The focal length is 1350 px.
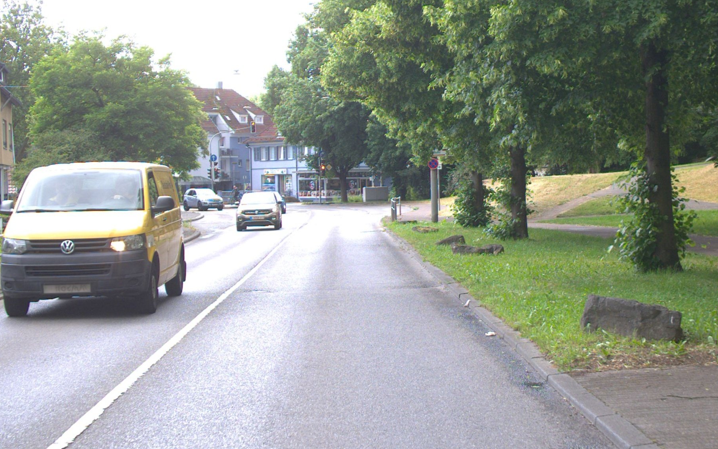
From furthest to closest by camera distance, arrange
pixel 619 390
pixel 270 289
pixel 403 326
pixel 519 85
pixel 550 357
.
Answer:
pixel 270 289
pixel 519 85
pixel 403 326
pixel 550 357
pixel 619 390

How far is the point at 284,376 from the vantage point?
36.9ft

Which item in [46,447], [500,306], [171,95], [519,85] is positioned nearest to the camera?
[46,447]

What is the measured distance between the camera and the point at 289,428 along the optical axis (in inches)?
348

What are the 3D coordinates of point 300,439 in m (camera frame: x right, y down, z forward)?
(-0.37, 1.33, 8.47)

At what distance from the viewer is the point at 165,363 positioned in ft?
39.9

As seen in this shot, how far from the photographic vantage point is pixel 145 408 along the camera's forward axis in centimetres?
964

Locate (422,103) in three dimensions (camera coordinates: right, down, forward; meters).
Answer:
(1.44, -2.71, 30.61)

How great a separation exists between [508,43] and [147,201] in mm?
5418

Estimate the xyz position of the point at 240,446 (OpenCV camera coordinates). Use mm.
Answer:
(-725, 1340, 8260)

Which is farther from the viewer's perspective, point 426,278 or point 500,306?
point 426,278

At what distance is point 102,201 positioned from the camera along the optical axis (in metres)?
19.0

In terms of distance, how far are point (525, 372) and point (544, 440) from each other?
10.00 feet

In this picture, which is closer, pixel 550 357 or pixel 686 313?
pixel 550 357

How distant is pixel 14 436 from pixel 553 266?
15.4m

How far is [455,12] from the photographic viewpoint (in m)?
17.6

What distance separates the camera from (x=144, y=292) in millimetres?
17726

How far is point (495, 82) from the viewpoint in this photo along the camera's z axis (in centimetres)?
1875

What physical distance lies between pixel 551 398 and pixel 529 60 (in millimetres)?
7154

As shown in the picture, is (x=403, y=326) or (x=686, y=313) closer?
(x=686, y=313)

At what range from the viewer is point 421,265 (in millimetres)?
27162

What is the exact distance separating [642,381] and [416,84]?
20.5 meters

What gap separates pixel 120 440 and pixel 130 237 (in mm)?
8812
